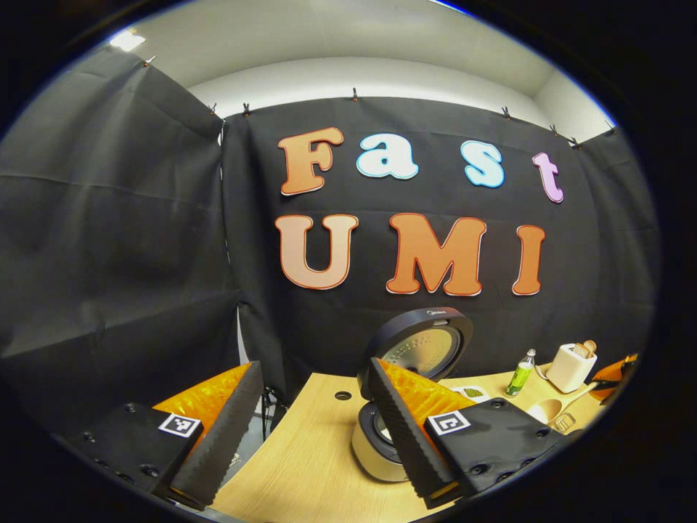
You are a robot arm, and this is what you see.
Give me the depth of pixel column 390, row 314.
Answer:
The camera is 0.838 m from pixel column 390, row 314.
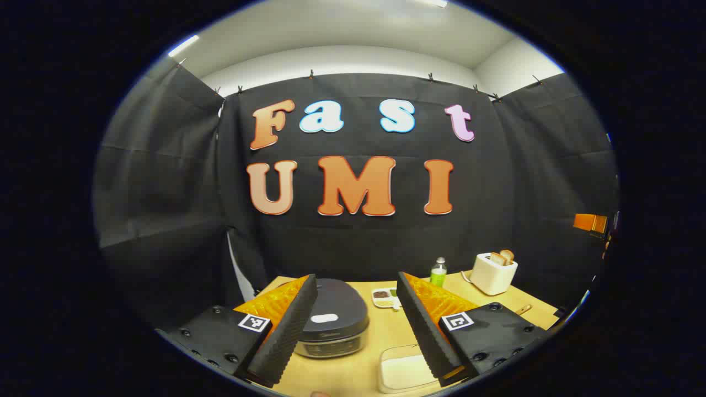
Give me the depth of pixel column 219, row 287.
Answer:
The camera is 0.727 m from pixel column 219, row 287.
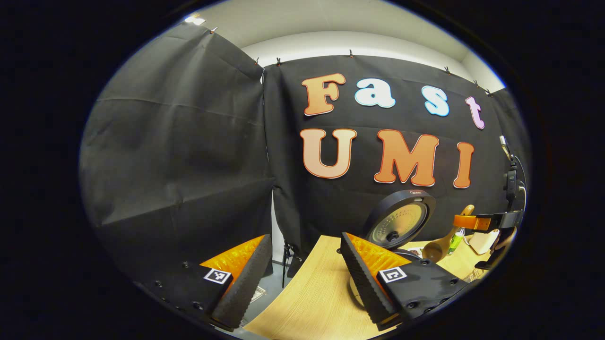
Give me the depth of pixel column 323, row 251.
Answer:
The camera is 0.673 m from pixel column 323, row 251.
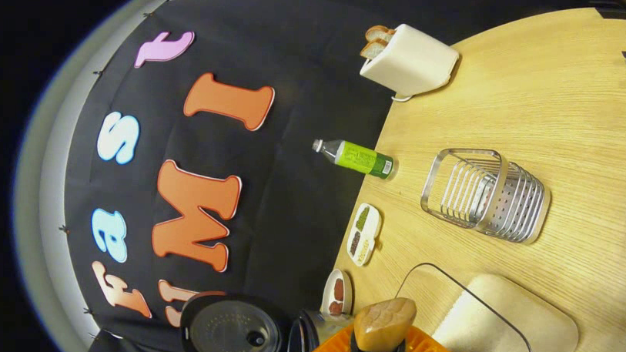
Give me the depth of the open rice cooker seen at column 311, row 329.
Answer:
The camera is 0.323 m from the open rice cooker seen at column 311, row 329.
